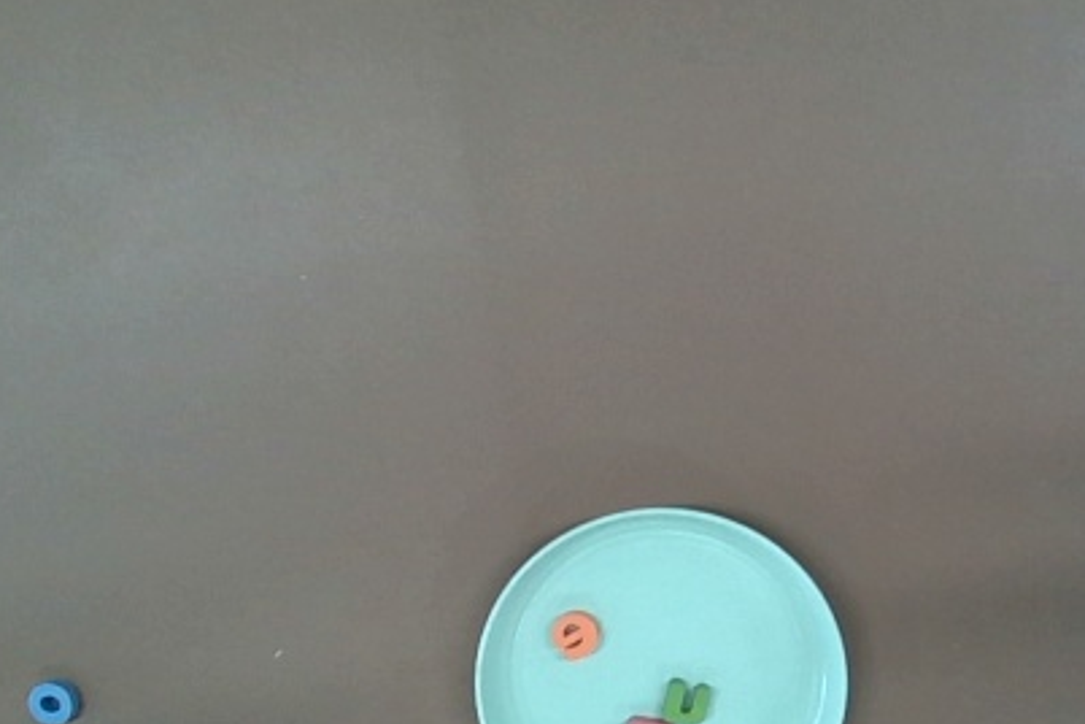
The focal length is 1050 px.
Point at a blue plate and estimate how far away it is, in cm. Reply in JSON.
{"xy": [694, 598], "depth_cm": 56.7}
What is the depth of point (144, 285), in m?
0.55
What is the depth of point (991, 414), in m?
0.55
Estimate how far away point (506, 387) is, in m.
0.55
